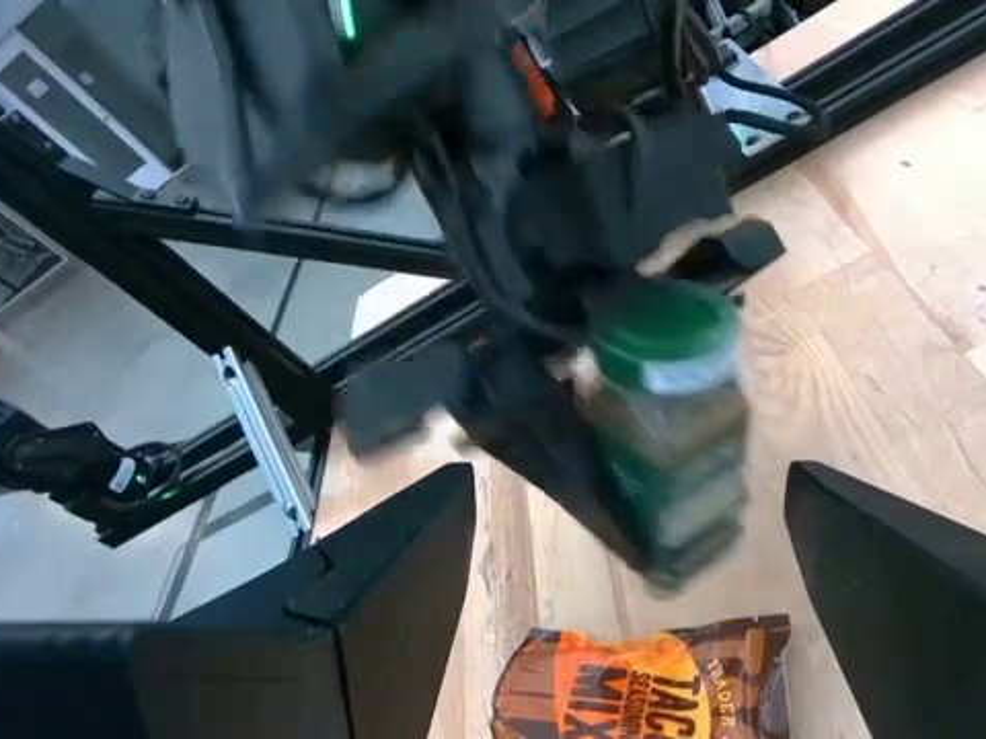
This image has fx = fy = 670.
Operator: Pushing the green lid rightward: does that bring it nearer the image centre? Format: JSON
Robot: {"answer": "no"}
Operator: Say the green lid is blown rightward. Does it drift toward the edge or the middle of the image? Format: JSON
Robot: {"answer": "the edge"}
